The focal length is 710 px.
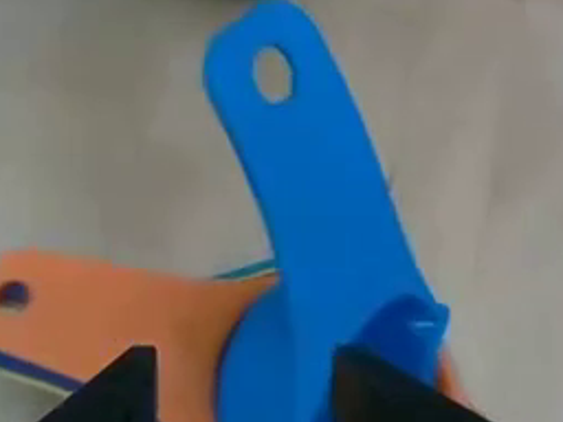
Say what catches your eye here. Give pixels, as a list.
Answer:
- dark blue cup (313, 363)

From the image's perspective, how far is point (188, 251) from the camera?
26.3 centimetres

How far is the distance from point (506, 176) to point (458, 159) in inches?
0.88

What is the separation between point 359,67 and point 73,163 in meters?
0.131

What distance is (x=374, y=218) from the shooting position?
16.2 centimetres

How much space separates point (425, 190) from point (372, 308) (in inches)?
6.02

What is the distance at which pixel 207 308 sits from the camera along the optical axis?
19.1cm

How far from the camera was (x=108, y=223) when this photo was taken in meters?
0.257

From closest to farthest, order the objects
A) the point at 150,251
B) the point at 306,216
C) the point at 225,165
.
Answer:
the point at 306,216, the point at 150,251, the point at 225,165

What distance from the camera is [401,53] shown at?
326 mm

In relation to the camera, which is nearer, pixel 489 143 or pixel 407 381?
pixel 407 381

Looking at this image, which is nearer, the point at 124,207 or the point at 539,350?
the point at 124,207

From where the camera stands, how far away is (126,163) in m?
0.268

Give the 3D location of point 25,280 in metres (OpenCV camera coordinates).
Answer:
(-0.072, 0.019, 0.191)

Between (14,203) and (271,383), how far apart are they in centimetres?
13.0

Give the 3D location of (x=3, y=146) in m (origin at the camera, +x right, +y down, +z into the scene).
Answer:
(-0.104, -0.024, 0.255)

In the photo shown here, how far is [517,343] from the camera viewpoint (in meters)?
0.291

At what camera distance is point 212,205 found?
273 mm
